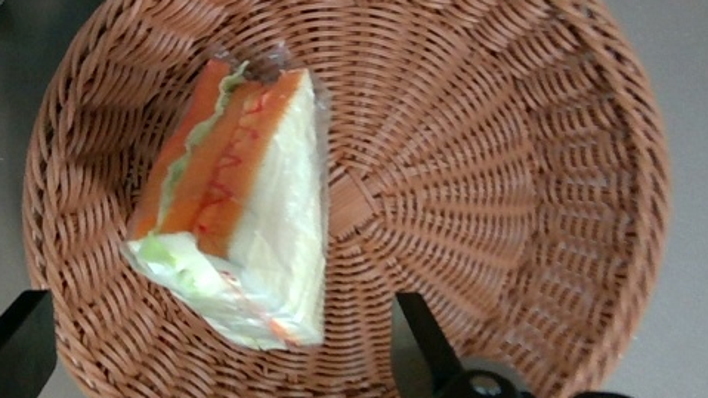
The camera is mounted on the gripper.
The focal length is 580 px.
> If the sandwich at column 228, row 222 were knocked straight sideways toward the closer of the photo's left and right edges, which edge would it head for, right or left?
Left
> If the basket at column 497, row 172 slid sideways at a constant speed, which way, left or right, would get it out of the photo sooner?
Right
